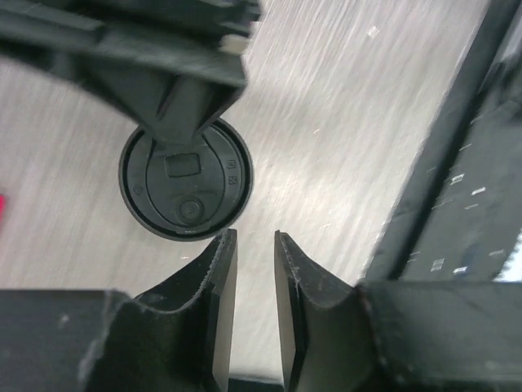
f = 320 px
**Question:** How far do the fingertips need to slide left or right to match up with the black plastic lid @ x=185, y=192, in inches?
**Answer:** Left 1.7 in.

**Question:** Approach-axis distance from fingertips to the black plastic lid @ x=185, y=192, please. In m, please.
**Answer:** Approx. 0.051 m.

